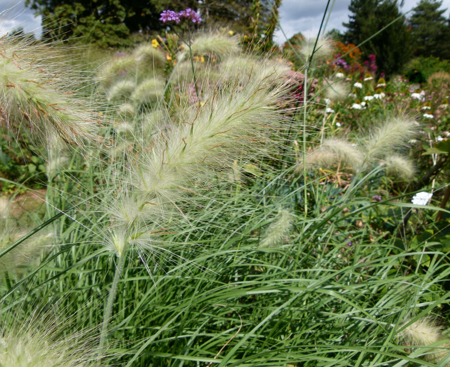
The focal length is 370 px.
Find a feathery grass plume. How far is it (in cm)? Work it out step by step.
Location: (185, 169)
Opposite edges: (100, 344), (264, 81)
Apparent span = sqrt((264 - 100)^2 + (344 - 81)^2) = 310 px
Real span: about 17.2 cm
Distance from the camera = focal length * real span / apparent span = 370 * 17.2 / 310 = 20.5 cm
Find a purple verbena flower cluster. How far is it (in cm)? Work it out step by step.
Location: (180, 16)
Opposite edges: (161, 16), (199, 16)
Apparent span = 199 - 161 = 38 px
Real span: about 5.1 cm
Distance from the camera = focal length * real span / apparent span = 370 * 5.1 / 38 = 49.7 cm
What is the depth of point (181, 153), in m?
0.201
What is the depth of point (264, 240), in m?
0.296
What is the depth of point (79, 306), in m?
0.262
